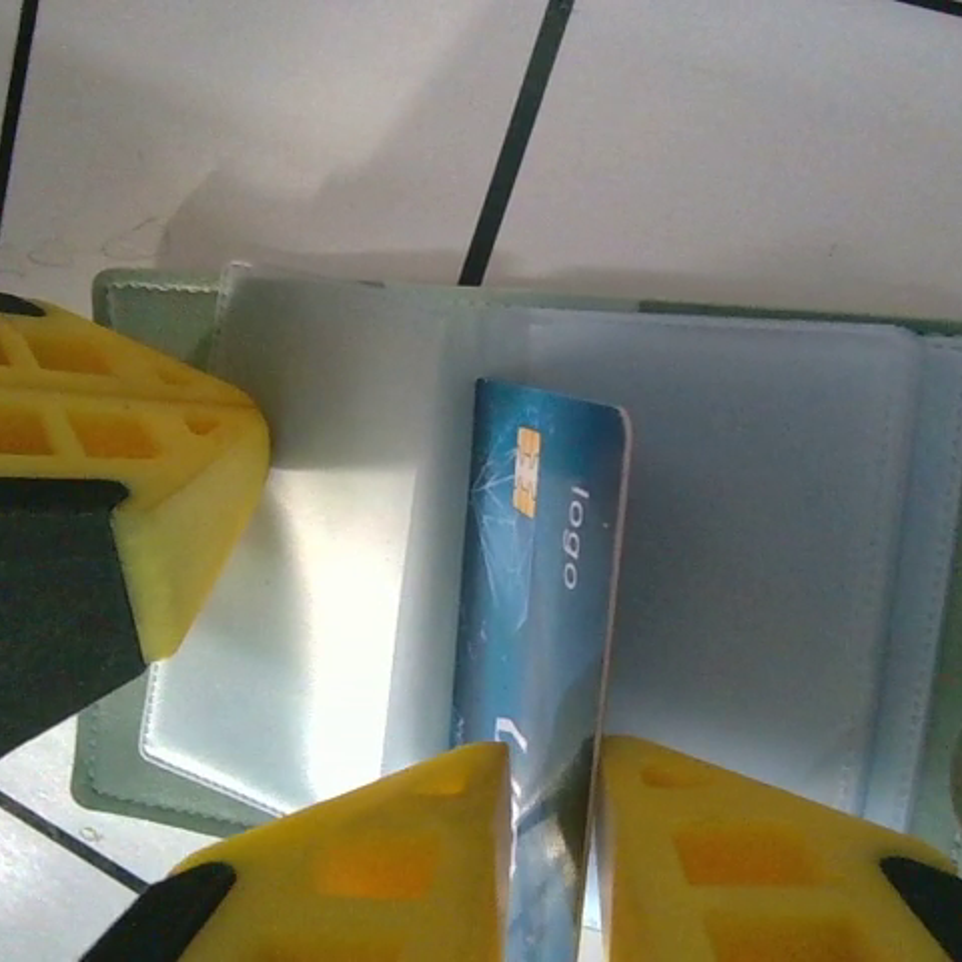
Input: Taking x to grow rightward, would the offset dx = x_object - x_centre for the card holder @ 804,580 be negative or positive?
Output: Positive
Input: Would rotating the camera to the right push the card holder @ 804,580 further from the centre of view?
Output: No
